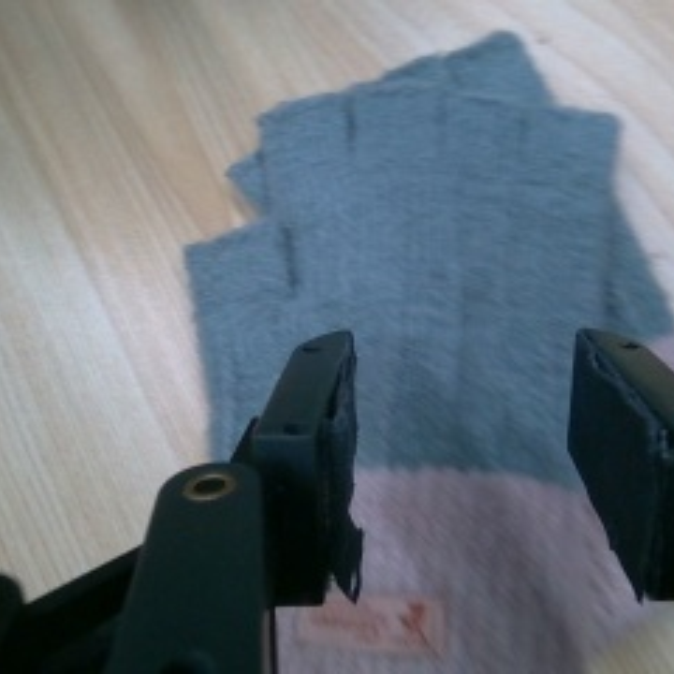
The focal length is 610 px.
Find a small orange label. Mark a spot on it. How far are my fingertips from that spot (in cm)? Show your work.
Where the fingertips would meet: pixel (460, 372), depth ≈ 11.2 cm
Small orange label: pixel (386, 624), depth ≈ 14.4 cm
Ahead = object depth - fingertip depth = 14.4 - 11.2 = 3.2 cm
Right of the fingertips ≈ -1.5 cm
Down from the fingertips ≈ 6.2 cm
Straight-line distance = sqrt(ahead^2 + right^2 + down^2) = sqrt(3.2^2 + (-1.5)^2 + 6.2^2) = 7.1 cm
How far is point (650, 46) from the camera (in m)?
0.182
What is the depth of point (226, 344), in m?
0.164
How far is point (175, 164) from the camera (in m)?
0.182
